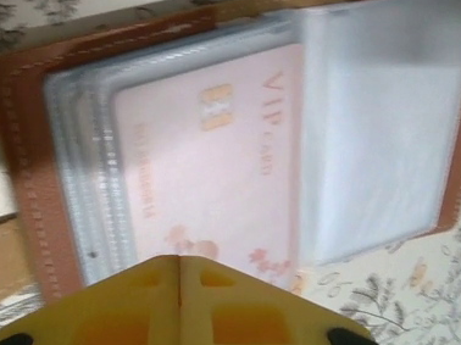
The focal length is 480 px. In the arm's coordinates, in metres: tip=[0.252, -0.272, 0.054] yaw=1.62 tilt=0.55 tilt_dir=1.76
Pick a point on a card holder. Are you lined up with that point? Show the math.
Card holder: pixel (345, 37)
Going straight down, the gripper lands at: (113, 204)
Offset right in the image: about 0.073 m
Offset up in the image: about 0.033 m
Image right, in the arm's axes = (cos(yaw), sin(yaw)) = (cos(1.62), sin(1.62)) = (-0.049, 0.999)
Image up, in the arm's axes = (-sin(yaw), cos(yaw)) = (-0.999, -0.049)
Move = offset right * image right + offset up * image up = 0.073 * (-0.049, 0.999) + 0.033 * (-0.999, -0.049) = (-0.037, 0.071) m
Goal = tip + move = (0.252, -0.272) + (-0.037, 0.071) = (0.215, -0.201) m
Distance to move = sqrt((-0.037)^2 + 0.071^2) = 0.080 m
Lined up (within 0.02 m)? 0.080 >= 0.02, so no
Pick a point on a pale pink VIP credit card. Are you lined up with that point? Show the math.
Pale pink VIP credit card: pixel (207, 137)
Going straight down, the gripper lands at: (113, 204)
Offset right in the image: about 0.026 m
Offset up in the image: about 0.014 m
Image right, in the arm's axes = (cos(yaw), sin(yaw)) = (cos(1.62), sin(1.62)) = (-0.049, 0.999)
Image up, in the arm's axes = (-sin(yaw), cos(yaw)) = (-0.999, -0.049)
Move = offset right * image right + offset up * image up = 0.026 * (-0.049, 0.999) + 0.014 * (-0.999, -0.049) = (-0.015, 0.025) m
Goal = tip + move = (0.252, -0.272) + (-0.015, 0.025) = (0.237, -0.247) m
Distance to move = sqrt((-0.015)^2 + 0.025^2) = 0.029 m
Lined up (within 0.02 m)? 0.029 >= 0.02, so no
